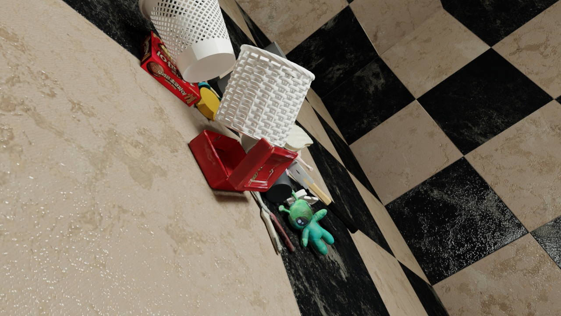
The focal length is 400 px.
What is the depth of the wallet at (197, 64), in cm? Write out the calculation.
Endpoints: (197, 43), (199, 82)
Actual size: about 11.3 cm
Apparent size = sqrt((199 - 197)^2 + (82 - 43)^2) = 39 px
Distance = focal length * actual size / apparent size = 400 * 11.3 / 39 = 115.9 cm
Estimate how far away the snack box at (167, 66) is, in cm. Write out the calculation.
Endpoints: (143, 42), (194, 104)
Actual size: about 19.5 cm
Apparent size = sqrt((194 - 143)^2 + (104 - 42)^2) = 80 px
Distance = focal length * actual size / apparent size = 400 * 19.5 / 80 = 97.5 cm
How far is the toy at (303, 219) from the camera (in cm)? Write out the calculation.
Endpoints: (292, 194), (327, 247)
Actual size: about 17.3 cm
Apparent size = sqrt((327 - 292)^2 + (247 - 194)^2) = 64 px
Distance = focal length * actual size / apparent size = 400 * 17.3 / 64 = 108.1 cm
